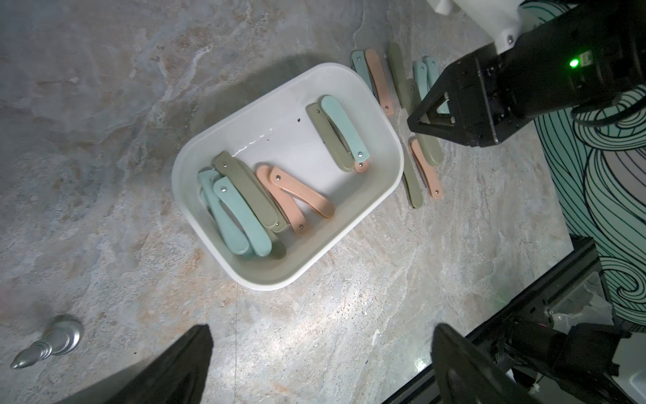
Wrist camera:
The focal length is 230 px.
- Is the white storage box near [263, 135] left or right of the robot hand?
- Looks like left.
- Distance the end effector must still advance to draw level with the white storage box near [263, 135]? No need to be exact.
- That'd be 24 cm.
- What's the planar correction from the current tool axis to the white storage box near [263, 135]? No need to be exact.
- Move 7 cm to the left and 3 cm up.
